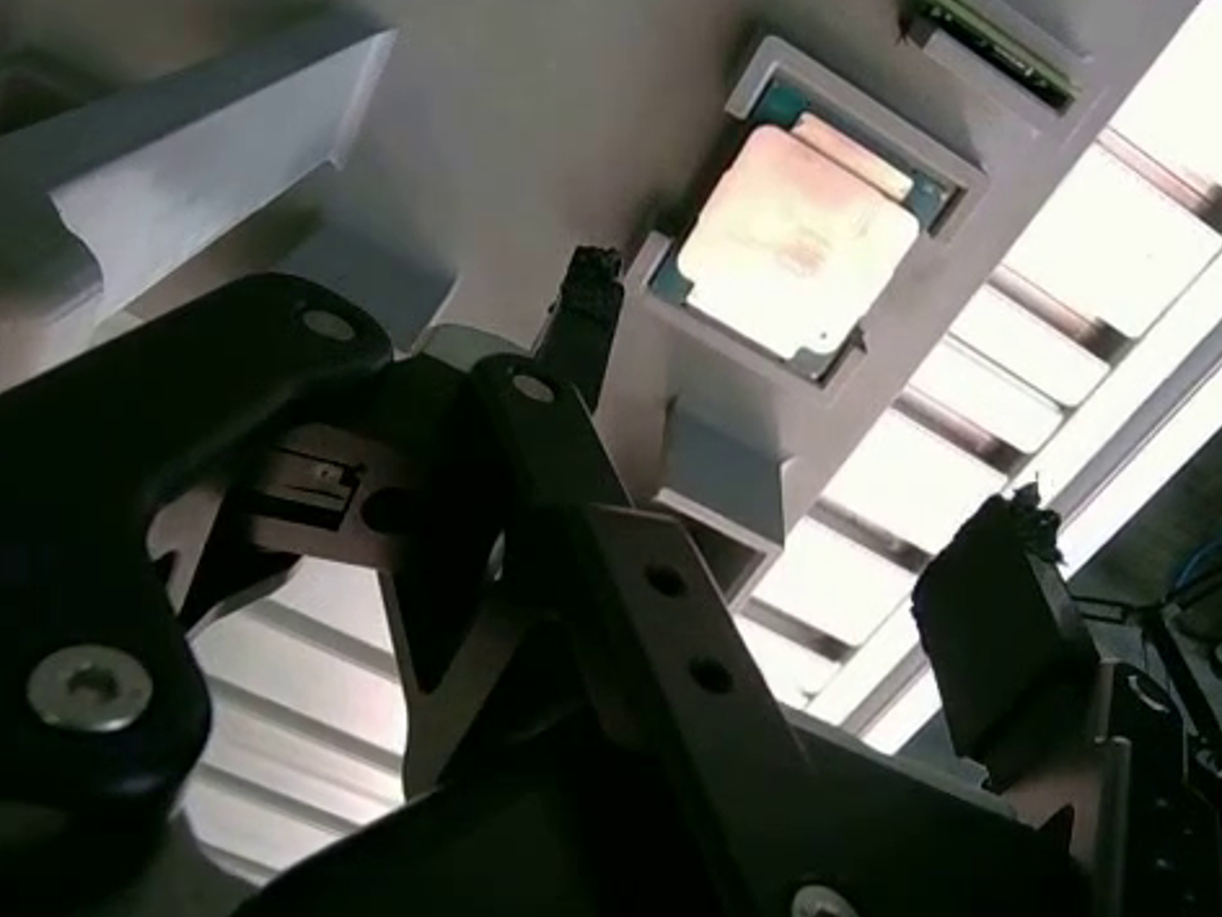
How much jaw opening does the cpu located at x=803, y=237 require? Roughly is fine.
Answer: Around 4 centimeters
The cpu located at x=803, y=237 — depth? Roughly is fine.
Answer: Around 22 centimeters
